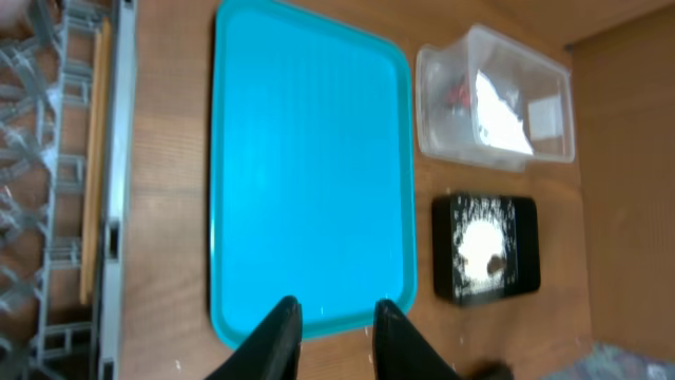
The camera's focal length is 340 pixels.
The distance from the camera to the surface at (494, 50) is 57.2 centimeters.
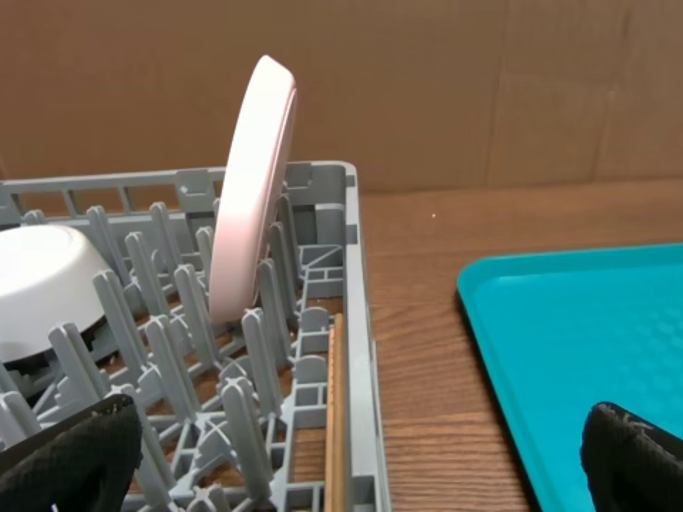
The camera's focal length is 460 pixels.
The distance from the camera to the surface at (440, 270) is 43.7 centimeters.
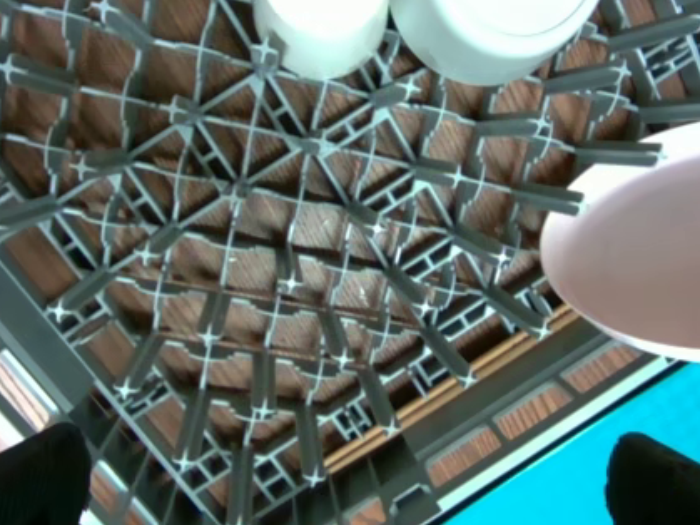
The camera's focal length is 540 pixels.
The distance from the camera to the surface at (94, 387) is 35.8 centimeters.
